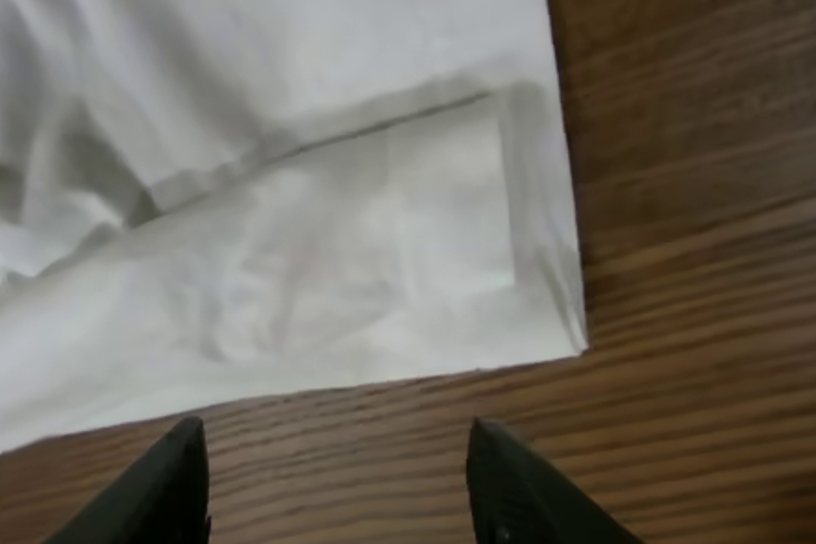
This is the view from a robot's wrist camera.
the white cloth @ x=169, y=174 lateral side = left
TCP to the white cloth @ x=169, y=174 along tool axis = 8.1 cm
